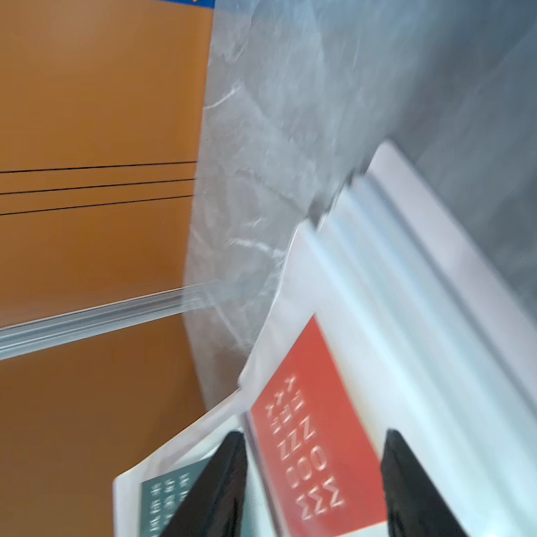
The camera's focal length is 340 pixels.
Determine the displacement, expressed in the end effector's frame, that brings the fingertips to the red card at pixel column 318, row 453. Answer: Right 0.2 centimeters; down 10.4 centimeters; forward 7.2 centimeters.
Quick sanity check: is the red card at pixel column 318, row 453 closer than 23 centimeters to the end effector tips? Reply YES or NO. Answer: YES.
